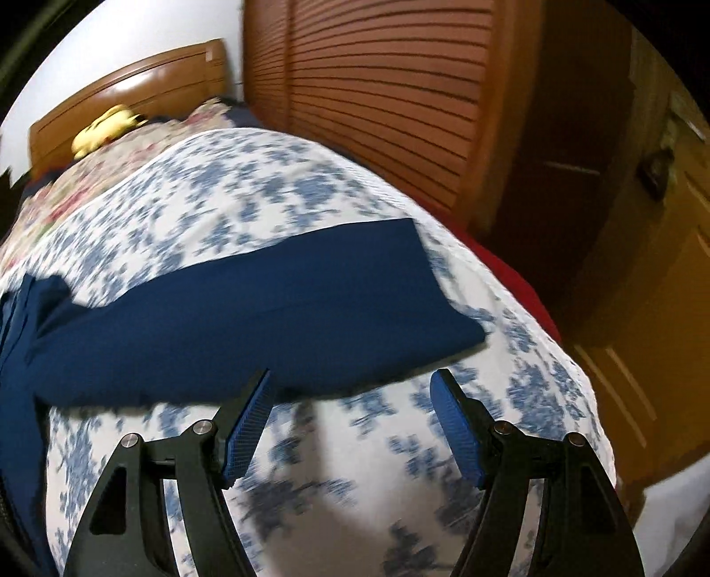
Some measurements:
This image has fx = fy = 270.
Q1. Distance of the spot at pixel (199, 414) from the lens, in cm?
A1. 13.3 centimeters

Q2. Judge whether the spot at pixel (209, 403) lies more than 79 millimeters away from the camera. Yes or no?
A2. yes

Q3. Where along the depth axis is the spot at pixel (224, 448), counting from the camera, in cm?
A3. 6.7 centimeters

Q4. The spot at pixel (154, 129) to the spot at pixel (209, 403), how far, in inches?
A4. 56.3 inches

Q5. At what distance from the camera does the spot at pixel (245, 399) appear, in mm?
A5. 90 millimeters

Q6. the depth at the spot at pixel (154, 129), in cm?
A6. 86.0 centimeters

